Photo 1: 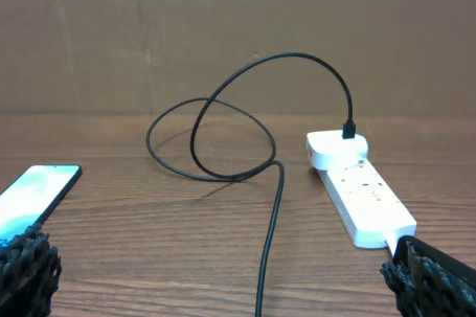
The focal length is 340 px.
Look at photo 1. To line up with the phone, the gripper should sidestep left.
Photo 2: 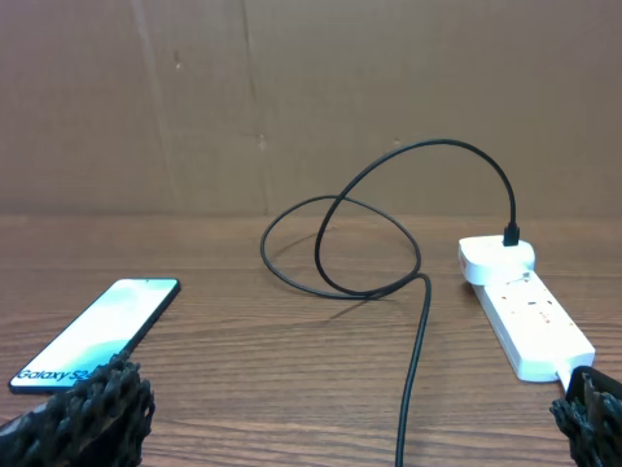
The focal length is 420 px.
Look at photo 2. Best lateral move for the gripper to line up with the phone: left.
